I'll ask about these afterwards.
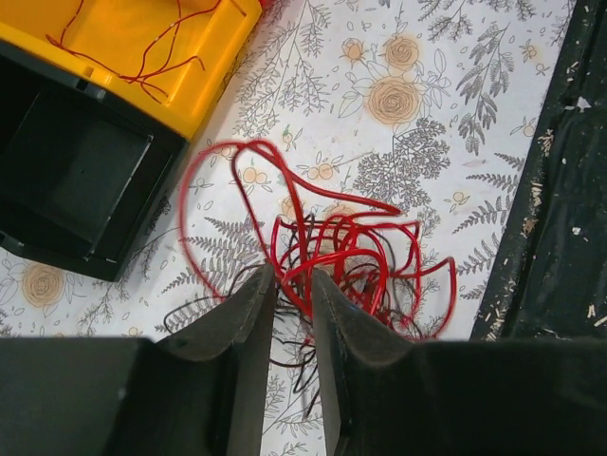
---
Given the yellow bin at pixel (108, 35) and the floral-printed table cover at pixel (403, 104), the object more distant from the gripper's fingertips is the yellow bin.
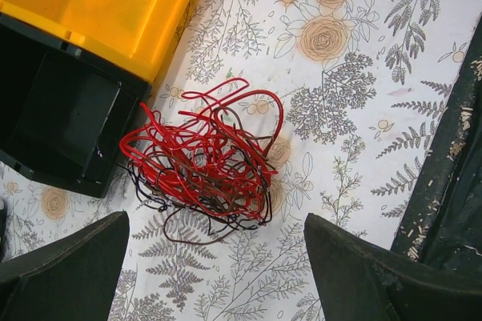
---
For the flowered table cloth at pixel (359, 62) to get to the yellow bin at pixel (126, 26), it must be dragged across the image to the left.
